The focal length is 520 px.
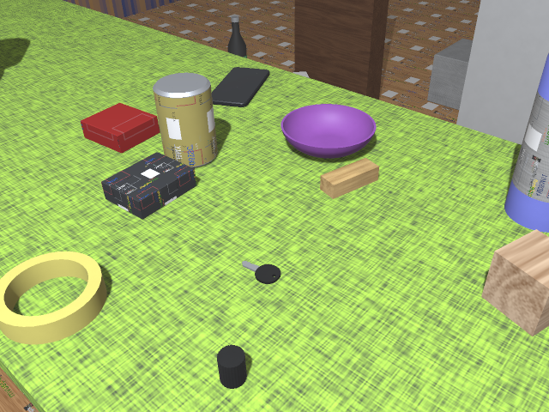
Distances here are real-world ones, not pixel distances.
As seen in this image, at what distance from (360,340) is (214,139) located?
0.36 meters

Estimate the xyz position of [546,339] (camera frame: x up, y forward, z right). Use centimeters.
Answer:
(-12.0, 46.6, 24.5)

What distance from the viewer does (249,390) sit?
434 mm

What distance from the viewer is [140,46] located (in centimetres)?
111.7

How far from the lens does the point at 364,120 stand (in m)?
0.76

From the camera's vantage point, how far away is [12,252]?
1.917 ft

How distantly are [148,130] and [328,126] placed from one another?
267 millimetres

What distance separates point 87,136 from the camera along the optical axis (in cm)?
78.6

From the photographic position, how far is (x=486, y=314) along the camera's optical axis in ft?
1.61

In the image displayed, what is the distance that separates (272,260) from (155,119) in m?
0.34

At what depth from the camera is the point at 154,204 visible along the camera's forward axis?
0.63 metres

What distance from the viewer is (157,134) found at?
799 mm

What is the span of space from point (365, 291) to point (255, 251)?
0.423 feet

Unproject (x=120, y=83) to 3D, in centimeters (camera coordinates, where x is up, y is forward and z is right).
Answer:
(22.2, 95.9, -28.0)

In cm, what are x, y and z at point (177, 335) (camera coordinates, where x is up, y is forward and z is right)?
(-11.9, 48.3, -9.0)

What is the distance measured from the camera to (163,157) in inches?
27.13

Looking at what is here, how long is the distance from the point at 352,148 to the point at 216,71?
41.3cm
